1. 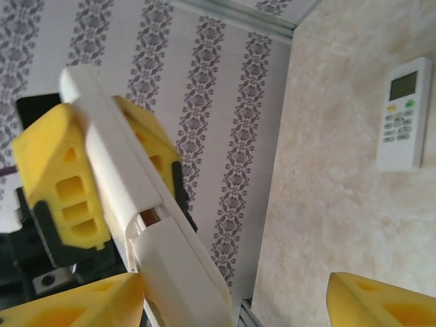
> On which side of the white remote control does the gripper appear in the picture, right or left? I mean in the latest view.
left
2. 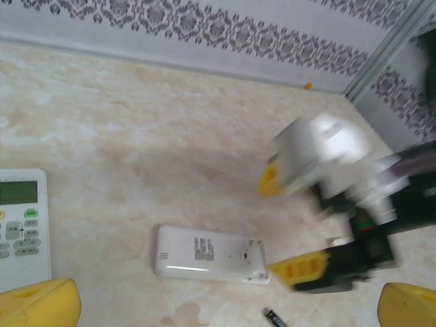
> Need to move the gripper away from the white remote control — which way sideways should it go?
right
